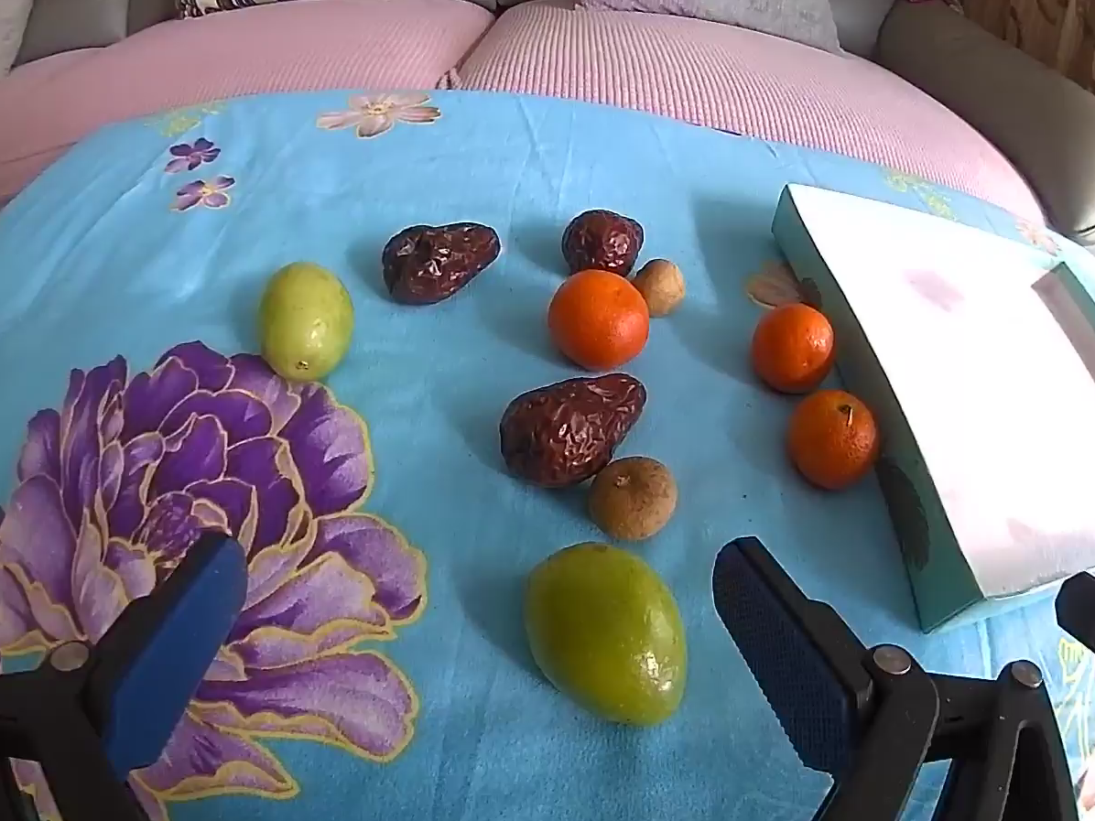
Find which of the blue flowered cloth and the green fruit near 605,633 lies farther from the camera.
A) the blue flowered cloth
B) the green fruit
A) the blue flowered cloth
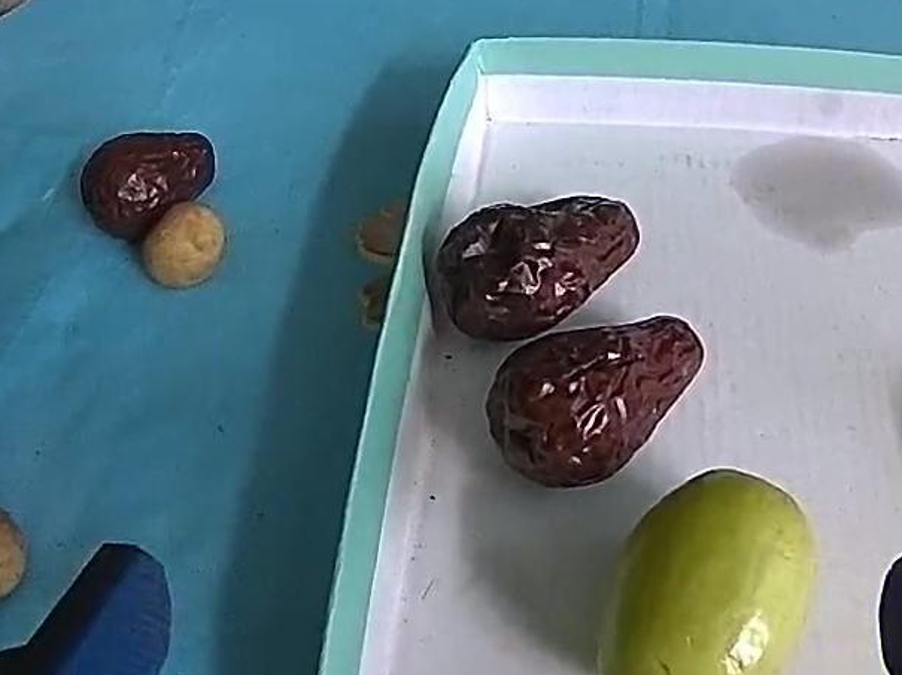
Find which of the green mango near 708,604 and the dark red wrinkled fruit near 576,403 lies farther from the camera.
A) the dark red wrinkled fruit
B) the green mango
A) the dark red wrinkled fruit
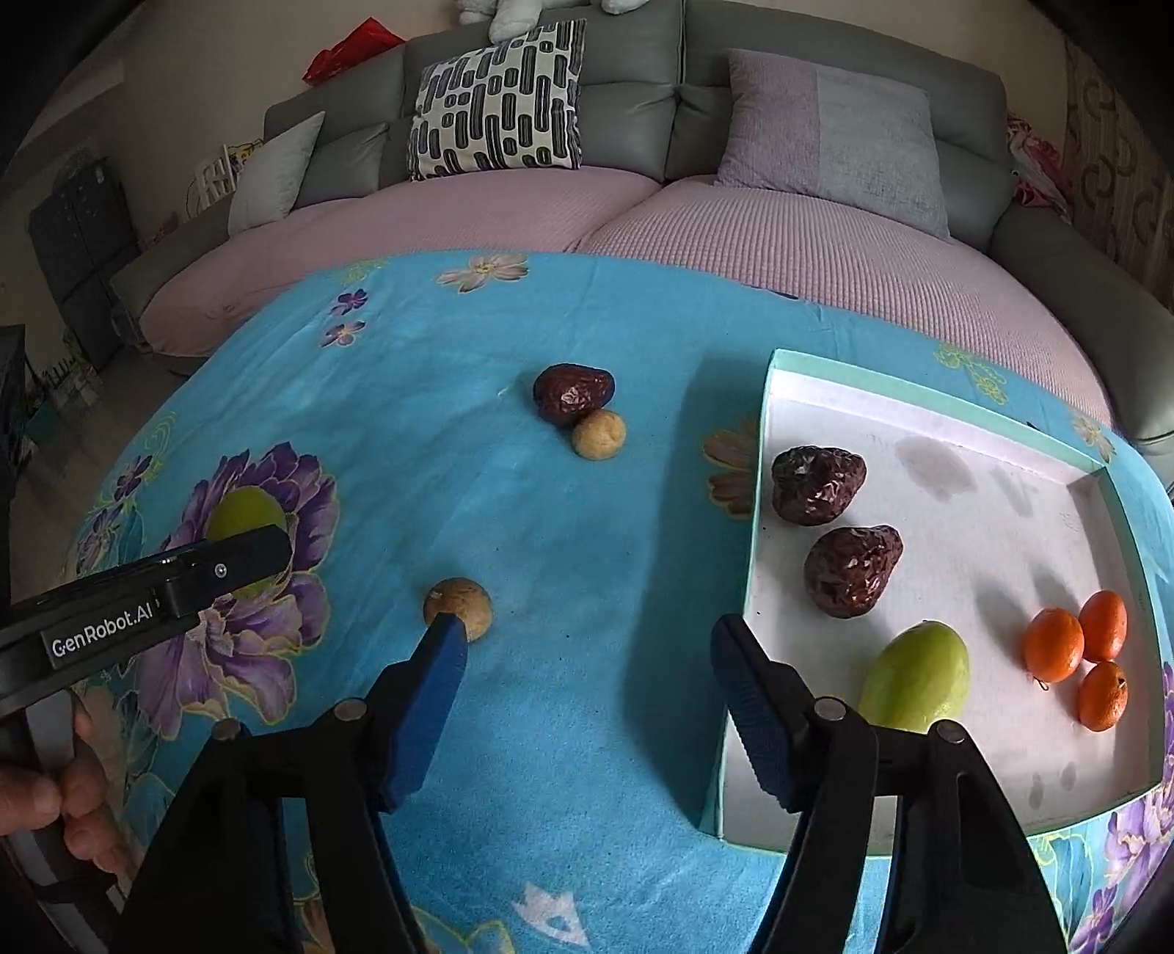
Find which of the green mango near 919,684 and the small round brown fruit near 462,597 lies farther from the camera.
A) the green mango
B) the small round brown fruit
B) the small round brown fruit
